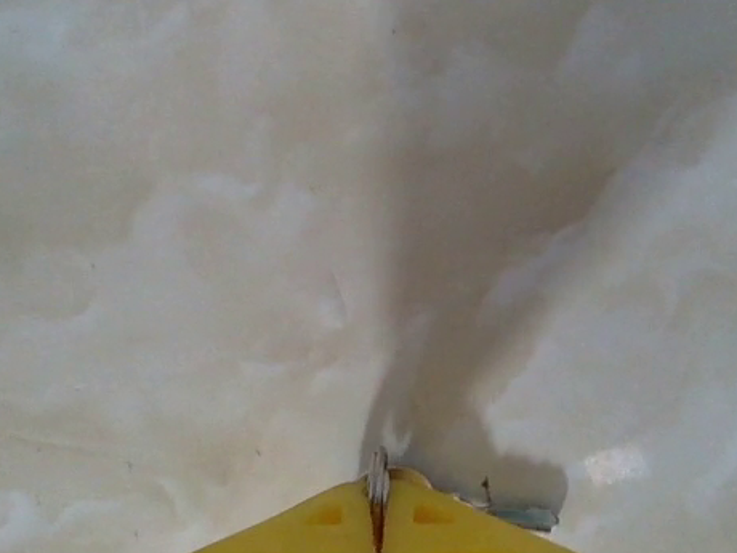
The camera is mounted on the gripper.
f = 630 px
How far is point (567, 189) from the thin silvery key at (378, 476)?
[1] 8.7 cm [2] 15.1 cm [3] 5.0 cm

3

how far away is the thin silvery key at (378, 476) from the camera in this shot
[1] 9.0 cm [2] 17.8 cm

1

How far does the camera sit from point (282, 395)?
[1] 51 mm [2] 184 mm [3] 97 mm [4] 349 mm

3

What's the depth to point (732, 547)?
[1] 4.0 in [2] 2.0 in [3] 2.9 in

1

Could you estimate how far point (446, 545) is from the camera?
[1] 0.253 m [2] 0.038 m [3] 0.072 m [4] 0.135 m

3

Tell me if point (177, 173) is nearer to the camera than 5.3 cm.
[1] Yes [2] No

2

